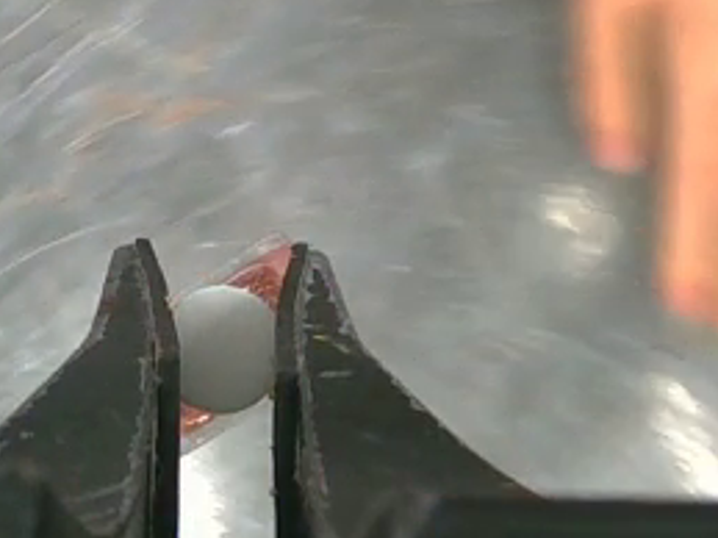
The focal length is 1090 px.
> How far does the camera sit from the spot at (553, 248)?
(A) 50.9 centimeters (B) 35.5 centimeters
(B) 35.5 centimeters
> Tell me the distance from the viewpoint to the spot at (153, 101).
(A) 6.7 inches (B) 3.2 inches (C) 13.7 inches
(C) 13.7 inches
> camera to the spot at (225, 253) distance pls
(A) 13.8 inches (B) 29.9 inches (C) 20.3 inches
(A) 13.8 inches
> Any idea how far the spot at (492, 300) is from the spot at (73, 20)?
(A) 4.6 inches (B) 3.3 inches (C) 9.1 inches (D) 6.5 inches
(D) 6.5 inches
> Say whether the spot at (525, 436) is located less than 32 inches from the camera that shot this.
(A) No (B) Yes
(B) Yes
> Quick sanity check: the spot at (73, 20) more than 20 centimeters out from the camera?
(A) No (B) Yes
(B) Yes
